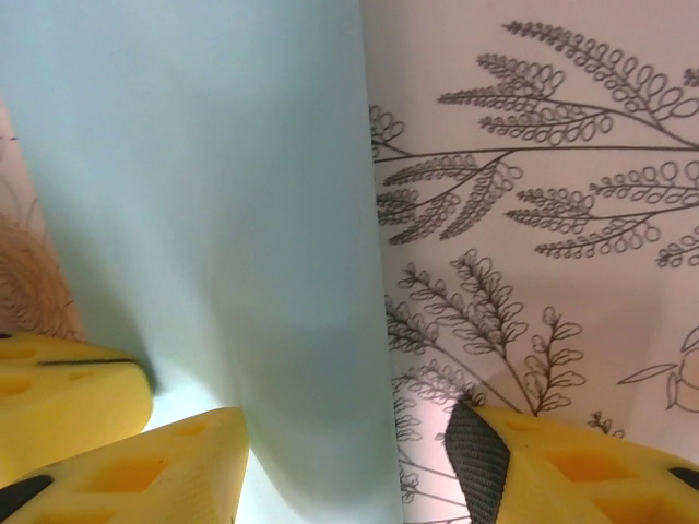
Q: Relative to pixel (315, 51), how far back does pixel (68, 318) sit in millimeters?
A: 46
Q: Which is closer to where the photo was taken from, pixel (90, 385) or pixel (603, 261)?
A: pixel (603, 261)
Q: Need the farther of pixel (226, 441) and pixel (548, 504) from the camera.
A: pixel (226, 441)
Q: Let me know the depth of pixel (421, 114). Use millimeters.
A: 70
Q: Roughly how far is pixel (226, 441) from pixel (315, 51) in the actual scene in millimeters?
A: 70
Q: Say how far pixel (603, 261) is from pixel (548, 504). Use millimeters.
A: 39
